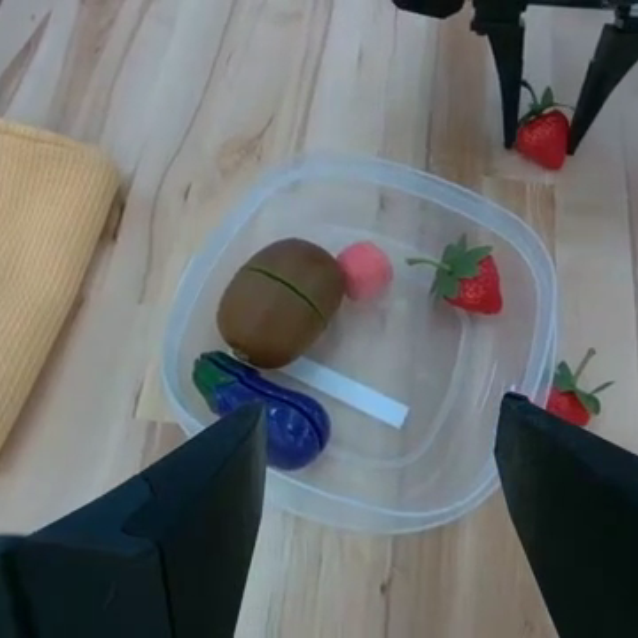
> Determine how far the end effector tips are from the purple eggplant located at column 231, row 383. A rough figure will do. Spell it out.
Seven inches
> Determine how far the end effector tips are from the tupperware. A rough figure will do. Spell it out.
Seven inches
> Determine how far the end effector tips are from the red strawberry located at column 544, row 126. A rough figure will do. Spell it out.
Eleven inches
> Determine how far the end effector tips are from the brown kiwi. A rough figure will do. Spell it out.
Six inches
